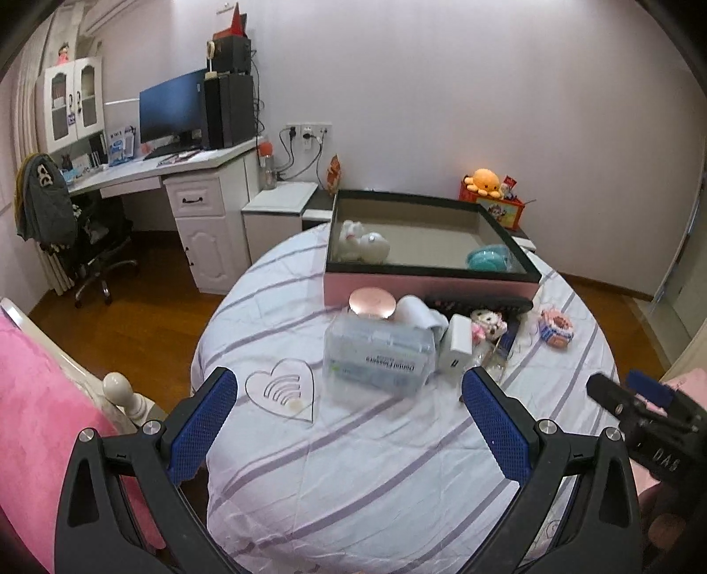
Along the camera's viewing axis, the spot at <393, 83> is 104.7 centimetres out.
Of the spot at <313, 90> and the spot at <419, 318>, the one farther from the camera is the spot at <313, 90>.
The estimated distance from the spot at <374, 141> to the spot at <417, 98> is 33.6 centimetres.
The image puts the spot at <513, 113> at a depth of 102.4 centimetres.
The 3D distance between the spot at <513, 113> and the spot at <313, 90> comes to 107.0 centimetres.
